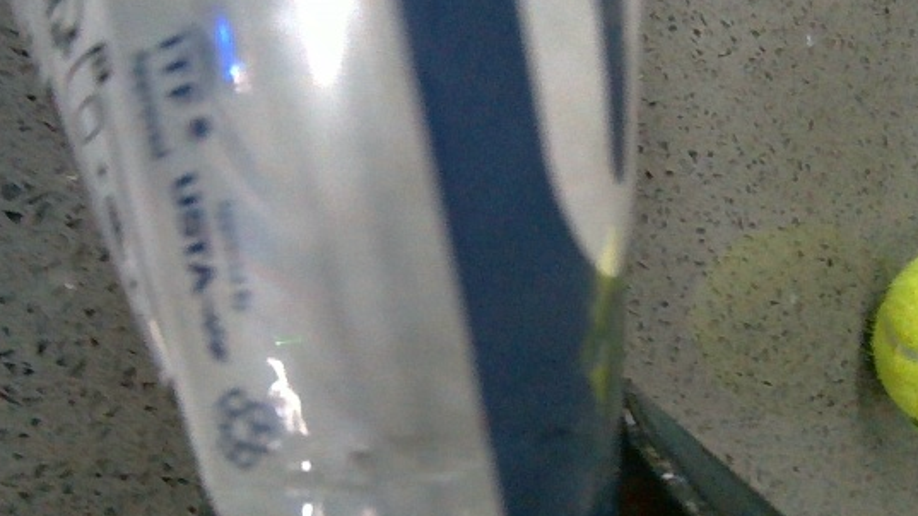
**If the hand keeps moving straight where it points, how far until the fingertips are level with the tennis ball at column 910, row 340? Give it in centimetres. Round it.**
About 7 centimetres.

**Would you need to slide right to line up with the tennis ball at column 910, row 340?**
Yes.

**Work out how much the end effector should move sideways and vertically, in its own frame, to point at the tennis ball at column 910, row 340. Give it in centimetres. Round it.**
Right by 13 centimetres / down by 4 centimetres.

